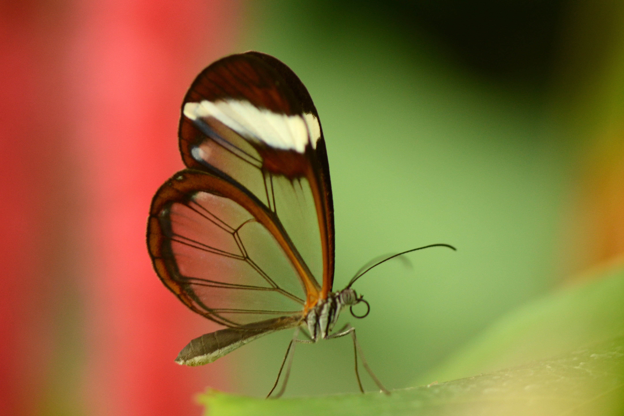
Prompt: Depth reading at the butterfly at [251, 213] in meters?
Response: The depth is 0.094 metres.

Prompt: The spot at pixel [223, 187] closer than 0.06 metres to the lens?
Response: nope

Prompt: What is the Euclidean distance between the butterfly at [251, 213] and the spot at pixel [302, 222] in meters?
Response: Roughly 0.006 metres in a straight line.

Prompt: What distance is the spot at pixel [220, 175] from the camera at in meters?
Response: 0.093 metres, roughly.

